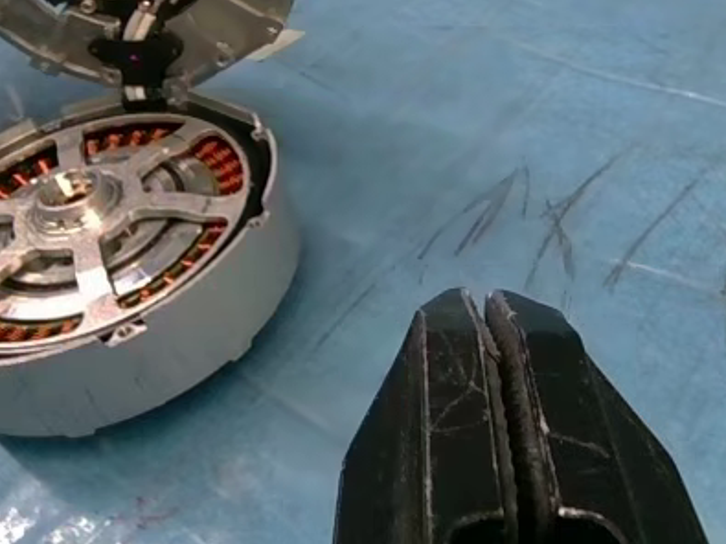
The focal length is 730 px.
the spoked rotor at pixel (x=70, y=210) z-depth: 0.168 metres.
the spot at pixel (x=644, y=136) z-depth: 0.197 metres.
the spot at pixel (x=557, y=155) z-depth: 0.199 metres.
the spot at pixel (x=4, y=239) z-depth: 0.174 metres.
